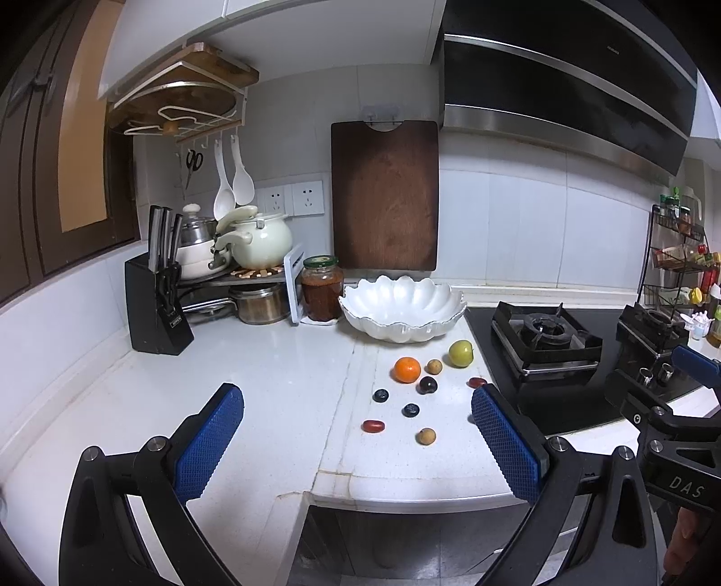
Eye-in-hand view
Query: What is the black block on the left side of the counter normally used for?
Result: It is used for storing kitchen knives.
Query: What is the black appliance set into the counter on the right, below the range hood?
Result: It is a gas stove.
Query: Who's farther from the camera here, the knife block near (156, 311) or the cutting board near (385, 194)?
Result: The cutting board
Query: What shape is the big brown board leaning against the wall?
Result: Roughly rectangular
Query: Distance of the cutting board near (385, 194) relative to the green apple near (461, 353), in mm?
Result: 422 mm
